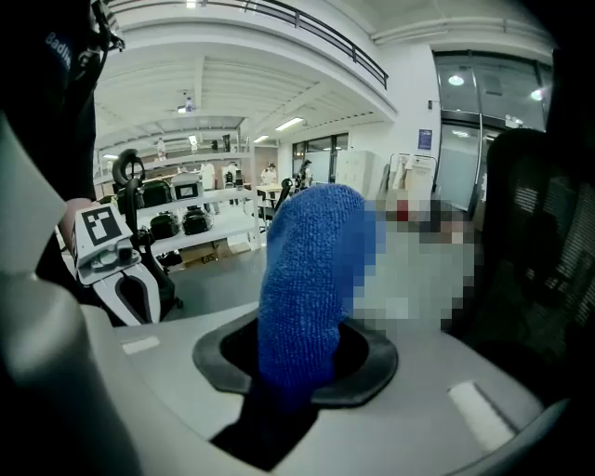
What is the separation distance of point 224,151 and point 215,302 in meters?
1.45

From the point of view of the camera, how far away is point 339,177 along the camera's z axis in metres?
3.75

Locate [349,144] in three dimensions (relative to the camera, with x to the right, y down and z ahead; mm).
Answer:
(1528, -2617, 3638)

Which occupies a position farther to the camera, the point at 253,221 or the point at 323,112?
the point at 323,112

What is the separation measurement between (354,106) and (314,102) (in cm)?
95.9

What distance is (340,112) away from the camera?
9.938 ft

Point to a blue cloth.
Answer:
(312, 279)

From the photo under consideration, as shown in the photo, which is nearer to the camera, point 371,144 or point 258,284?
point 258,284

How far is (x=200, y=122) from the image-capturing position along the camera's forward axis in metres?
1.10

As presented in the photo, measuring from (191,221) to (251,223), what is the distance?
27.36 inches

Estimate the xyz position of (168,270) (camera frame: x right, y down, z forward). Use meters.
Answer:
(-1.639, 0.476, 1.391)

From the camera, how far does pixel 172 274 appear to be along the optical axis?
122.7 cm

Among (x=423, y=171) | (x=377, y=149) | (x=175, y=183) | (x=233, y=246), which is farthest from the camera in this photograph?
(x=377, y=149)

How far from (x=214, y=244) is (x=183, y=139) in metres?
5.72

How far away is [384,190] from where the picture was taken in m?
2.98

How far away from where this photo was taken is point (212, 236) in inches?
54.53

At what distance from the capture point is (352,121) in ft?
10.59

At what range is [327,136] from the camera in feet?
14.87
